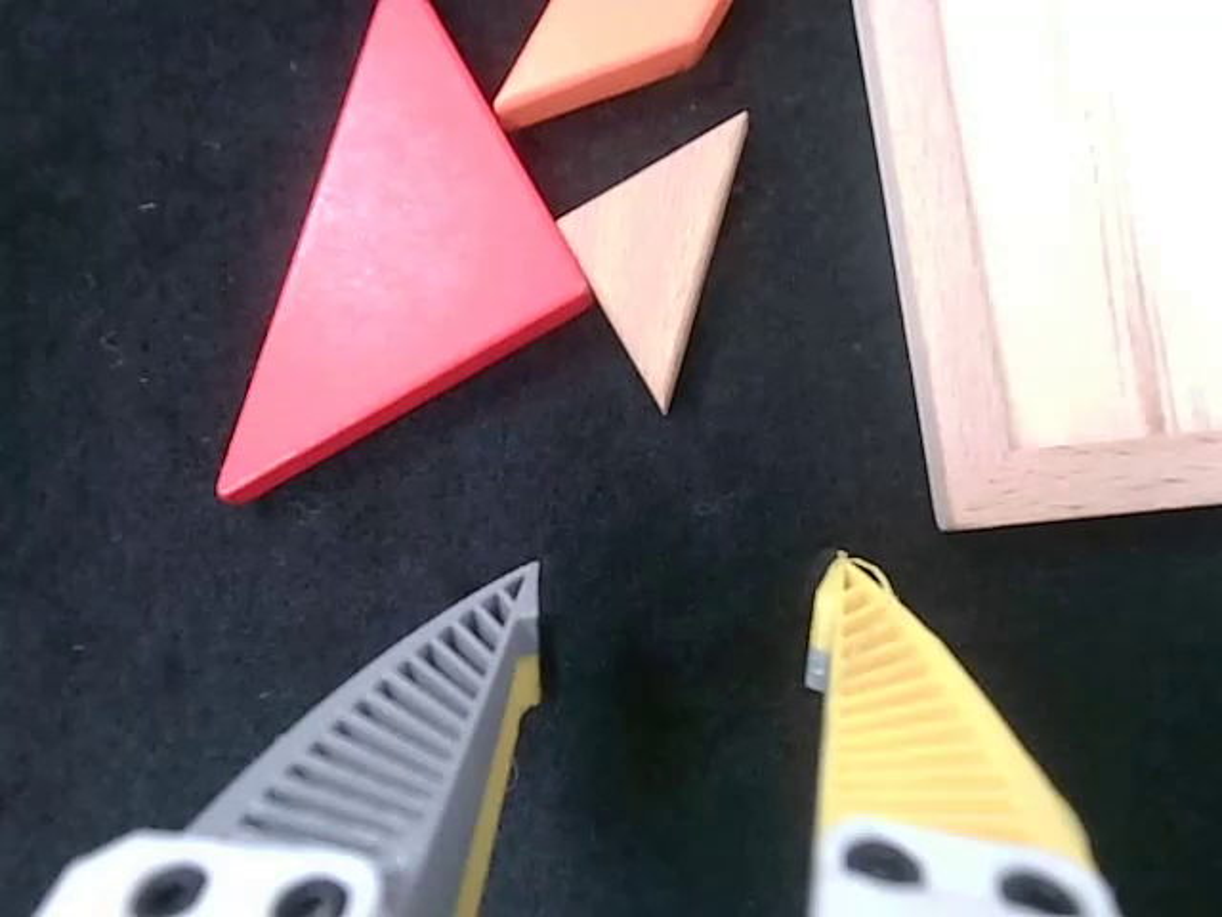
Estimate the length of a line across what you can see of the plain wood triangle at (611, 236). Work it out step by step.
Physical span ≈ 2.5 cm
Opposite edges: (558, 221), (708, 264)
Span in pixels = √((708 − 558)² + (264 − 221)²) = 156 px
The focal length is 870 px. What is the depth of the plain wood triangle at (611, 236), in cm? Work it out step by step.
Depth = focal length × physical span ÷ span in pixels = 870 × 2.5 ÷ 156 = 13.9 cm
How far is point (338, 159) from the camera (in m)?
0.14
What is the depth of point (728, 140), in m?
0.14
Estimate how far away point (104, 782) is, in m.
0.14
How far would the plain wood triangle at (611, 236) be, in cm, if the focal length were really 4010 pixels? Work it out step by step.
Depth = focal length × physical span ÷ span in pixels = 4010 × 2.5 ÷ 156 = 64.3 cm
